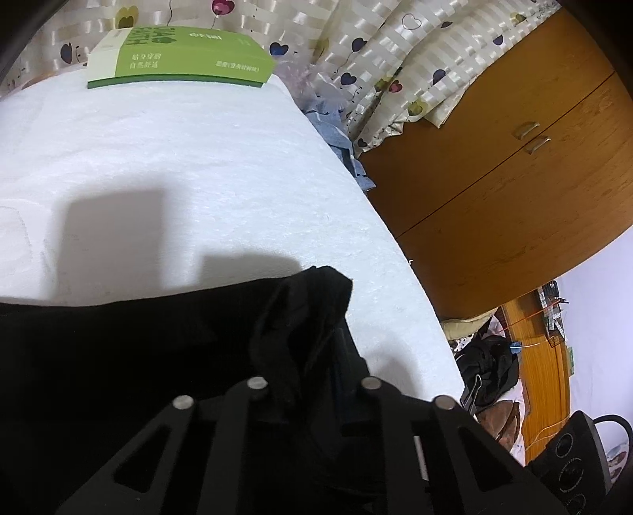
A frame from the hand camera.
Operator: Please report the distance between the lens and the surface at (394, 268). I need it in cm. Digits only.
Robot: 22.1
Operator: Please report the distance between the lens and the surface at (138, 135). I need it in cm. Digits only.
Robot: 13.2
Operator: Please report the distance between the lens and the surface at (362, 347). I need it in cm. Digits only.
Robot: 16.3
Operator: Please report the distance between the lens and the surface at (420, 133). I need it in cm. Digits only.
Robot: 67.5
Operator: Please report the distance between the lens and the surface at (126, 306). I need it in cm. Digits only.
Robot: 8.7
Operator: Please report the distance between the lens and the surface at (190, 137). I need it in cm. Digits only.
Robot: 15.9
